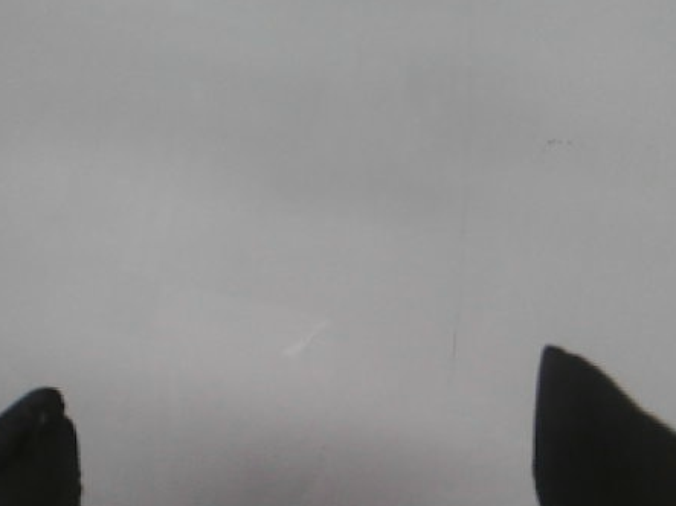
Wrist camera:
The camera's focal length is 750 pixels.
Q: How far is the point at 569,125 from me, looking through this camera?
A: Depth: 27.6 centimeters.
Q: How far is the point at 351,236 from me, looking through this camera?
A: Depth: 31.1 centimeters.
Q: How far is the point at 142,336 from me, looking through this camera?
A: Depth: 35.3 centimeters.
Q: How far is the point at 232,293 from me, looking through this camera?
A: Depth: 33.3 centimeters.
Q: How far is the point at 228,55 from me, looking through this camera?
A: Depth: 28.1 centimeters.
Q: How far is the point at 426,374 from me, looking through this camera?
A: Depth: 34.0 centimeters.
